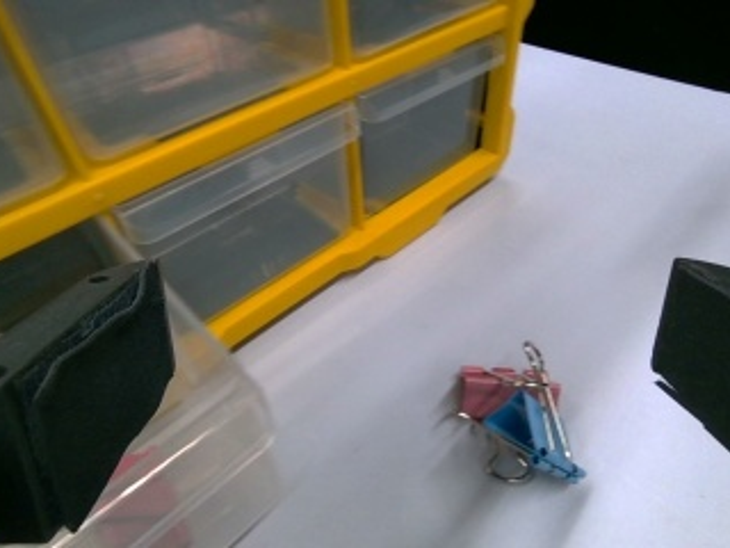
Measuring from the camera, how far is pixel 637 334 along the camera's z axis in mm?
258

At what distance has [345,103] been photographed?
23.4 centimetres

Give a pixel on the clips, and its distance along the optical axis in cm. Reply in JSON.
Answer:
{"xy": [521, 416], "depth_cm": 19.5}

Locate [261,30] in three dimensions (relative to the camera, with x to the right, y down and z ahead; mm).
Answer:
(-40, -95, 194)

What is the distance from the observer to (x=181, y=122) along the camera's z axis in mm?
190

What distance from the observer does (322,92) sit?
0.222m

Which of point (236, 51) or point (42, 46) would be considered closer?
point (42, 46)

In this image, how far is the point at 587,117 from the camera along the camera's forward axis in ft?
1.391

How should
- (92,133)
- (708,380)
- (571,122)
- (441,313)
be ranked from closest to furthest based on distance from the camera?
1. (708,380)
2. (92,133)
3. (441,313)
4. (571,122)

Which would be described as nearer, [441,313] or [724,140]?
[441,313]

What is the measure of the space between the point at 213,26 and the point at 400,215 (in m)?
0.154

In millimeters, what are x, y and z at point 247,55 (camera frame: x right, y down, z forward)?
(-46, -86, 196)

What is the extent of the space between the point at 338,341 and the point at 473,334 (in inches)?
2.84

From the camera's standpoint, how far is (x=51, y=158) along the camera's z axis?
0.165 m

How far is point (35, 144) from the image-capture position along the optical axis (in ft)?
0.525

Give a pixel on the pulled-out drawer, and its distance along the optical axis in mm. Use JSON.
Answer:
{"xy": [179, 480], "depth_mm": 119}

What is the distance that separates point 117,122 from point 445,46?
170 millimetres

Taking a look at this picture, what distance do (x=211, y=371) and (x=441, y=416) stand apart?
0.128 metres

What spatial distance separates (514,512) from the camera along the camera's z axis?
19.8 centimetres
